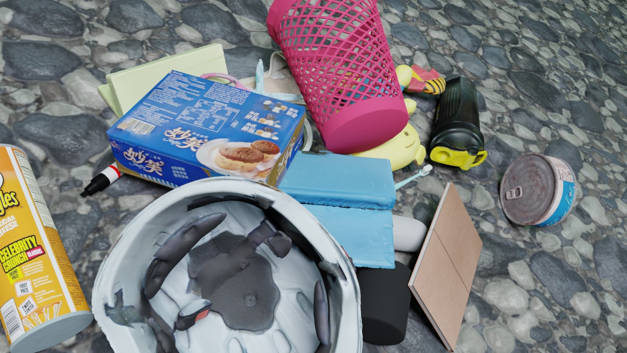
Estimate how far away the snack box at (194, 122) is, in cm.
59.0
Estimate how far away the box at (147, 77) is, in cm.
68.9
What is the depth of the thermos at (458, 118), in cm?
86.1
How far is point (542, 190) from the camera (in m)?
0.774
